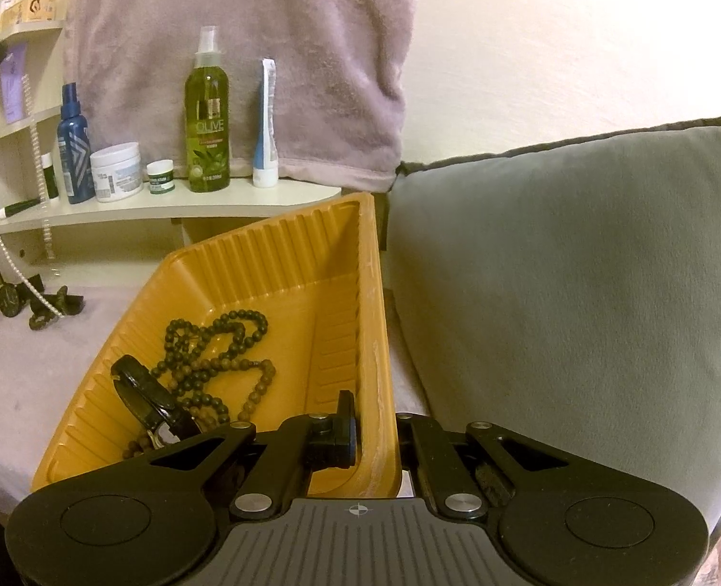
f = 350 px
At what distance from the camera does the spot at pixel (461, 14) appear?
Options: 944 mm | 326 mm | 1605 mm | 555 mm
326 mm
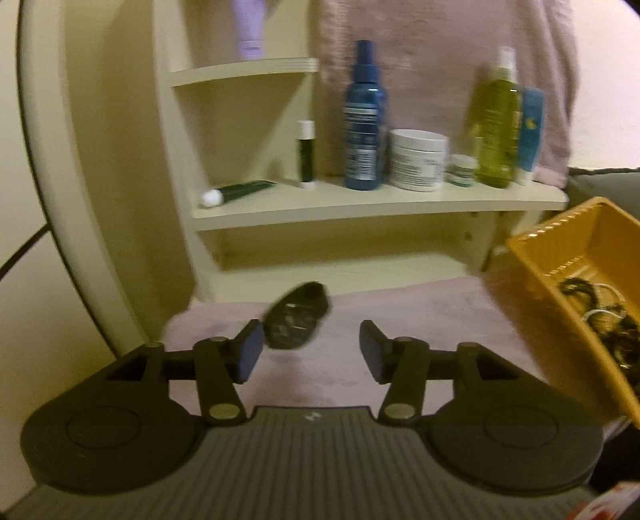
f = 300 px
At what distance from the camera does the spot at pixel (551, 125) appear?
Options: 319 mm | 91 mm | 170 mm | 598 mm
319 mm
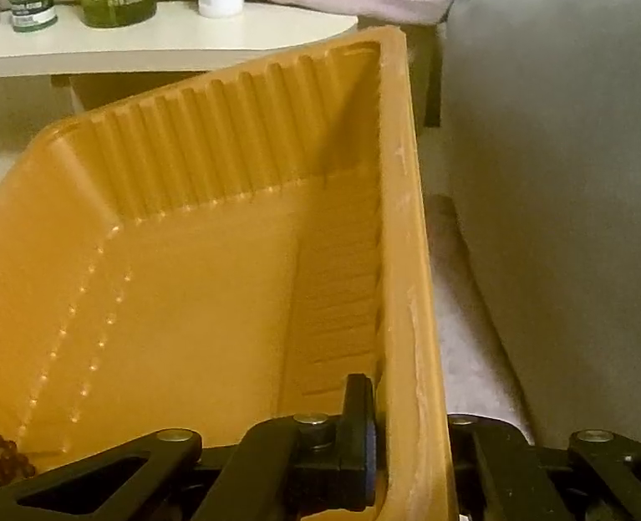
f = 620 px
At what distance from the camera does the spot at pixel (1, 129) appear?
Options: 751 mm | 446 mm | 1262 mm
446 mm
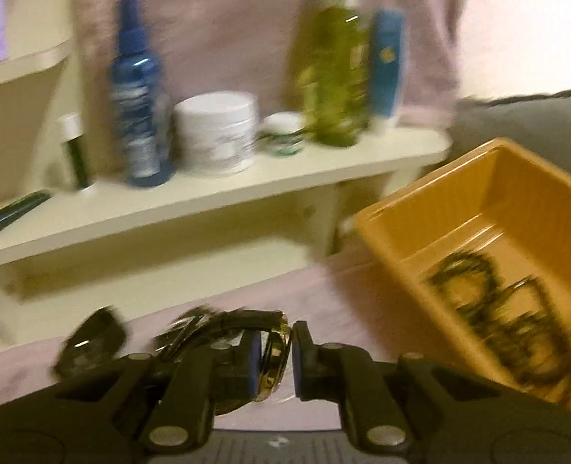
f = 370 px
At what distance from the camera does the spot at pixel (413, 307) appear?
Options: 316 mm | 1428 mm | 3035 mm | 672 mm
316 mm
